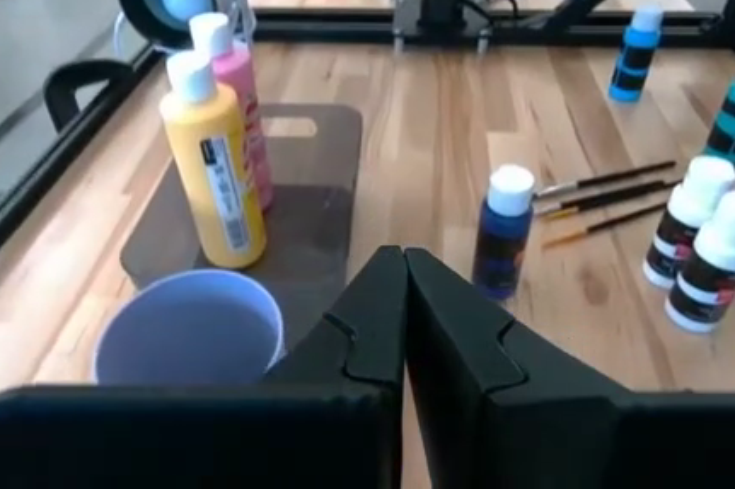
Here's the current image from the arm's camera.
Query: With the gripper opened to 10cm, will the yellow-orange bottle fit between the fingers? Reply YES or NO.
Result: YES
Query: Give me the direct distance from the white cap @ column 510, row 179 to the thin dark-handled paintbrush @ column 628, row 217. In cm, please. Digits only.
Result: 17.1
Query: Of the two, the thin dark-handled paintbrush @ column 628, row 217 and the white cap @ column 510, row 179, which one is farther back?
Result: thin dark-handled paintbrush
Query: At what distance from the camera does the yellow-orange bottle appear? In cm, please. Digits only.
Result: 34.4
